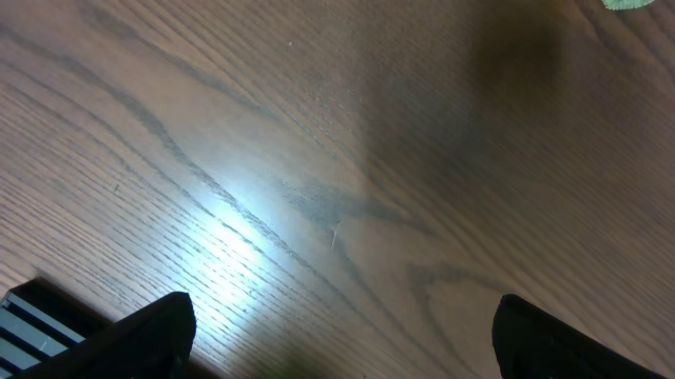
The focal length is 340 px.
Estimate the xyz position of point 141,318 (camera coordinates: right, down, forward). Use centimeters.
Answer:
(-4.4, 2.8, 7.5)

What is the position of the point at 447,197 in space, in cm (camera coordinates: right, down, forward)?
(8.0, 0.6, 25.4)

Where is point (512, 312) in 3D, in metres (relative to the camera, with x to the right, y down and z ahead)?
(0.043, 0.031, 0.086)

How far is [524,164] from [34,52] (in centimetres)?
36.1

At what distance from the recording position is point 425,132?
248mm

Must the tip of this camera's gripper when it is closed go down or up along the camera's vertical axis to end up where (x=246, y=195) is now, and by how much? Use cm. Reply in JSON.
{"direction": "up", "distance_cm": 3.0}

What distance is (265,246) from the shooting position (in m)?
0.257

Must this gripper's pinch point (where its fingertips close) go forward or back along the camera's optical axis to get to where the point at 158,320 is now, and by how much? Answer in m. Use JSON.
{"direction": "back", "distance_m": 0.017}

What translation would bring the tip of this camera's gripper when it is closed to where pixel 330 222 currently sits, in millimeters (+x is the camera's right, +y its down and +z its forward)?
(-6, -9, 160)

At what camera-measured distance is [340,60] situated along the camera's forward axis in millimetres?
242

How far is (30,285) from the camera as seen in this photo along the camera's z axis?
0.826ft

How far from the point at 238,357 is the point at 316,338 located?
0.063 m

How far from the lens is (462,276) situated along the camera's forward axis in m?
0.262

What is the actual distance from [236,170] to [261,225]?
0.045 metres

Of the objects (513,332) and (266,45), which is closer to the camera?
(513,332)

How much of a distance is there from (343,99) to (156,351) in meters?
0.200

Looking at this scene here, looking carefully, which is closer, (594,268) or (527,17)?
(527,17)

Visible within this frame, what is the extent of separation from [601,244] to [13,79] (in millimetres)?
449

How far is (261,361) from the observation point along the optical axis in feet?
0.879

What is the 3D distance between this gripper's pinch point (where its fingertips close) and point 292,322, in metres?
0.186

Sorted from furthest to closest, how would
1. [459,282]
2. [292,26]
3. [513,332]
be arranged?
[459,282] → [292,26] → [513,332]

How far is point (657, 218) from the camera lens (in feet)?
0.847

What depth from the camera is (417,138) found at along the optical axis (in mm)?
249

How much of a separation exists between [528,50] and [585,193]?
11.5 cm

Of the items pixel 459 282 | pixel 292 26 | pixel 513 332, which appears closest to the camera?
pixel 513 332

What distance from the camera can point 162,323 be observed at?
8.0cm

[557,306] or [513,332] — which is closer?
[513,332]
